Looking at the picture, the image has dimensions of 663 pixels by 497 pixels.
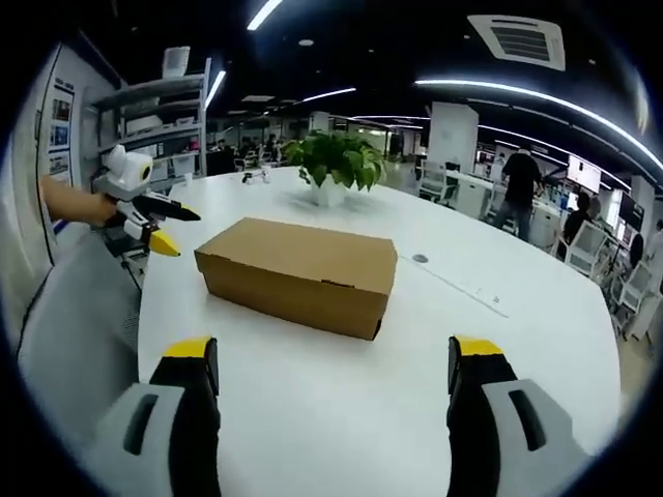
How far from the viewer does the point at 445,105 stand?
4129 mm

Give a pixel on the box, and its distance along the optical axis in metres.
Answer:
[298, 272], 0.269 metres

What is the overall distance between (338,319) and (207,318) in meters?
0.205

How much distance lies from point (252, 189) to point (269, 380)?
1002 mm

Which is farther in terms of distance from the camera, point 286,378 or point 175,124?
point 175,124

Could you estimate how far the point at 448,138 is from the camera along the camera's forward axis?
440.5 centimetres

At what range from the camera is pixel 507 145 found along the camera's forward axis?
383.7cm

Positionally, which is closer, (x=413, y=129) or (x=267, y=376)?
(x=267, y=376)

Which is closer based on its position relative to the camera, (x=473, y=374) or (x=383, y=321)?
(x=473, y=374)

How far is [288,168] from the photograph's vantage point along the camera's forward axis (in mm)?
1822

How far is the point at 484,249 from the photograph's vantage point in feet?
1.863

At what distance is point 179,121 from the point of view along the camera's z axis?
2.383 meters

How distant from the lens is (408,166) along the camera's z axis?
516.0 centimetres

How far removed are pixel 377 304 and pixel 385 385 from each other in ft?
0.337

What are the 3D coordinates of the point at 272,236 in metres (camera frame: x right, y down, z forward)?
(-0.099, -0.014, 0.359)

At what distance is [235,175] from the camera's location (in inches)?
59.19

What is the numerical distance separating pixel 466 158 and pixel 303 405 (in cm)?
578.0

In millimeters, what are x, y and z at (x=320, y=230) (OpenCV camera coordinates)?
(-20, -26, 390)
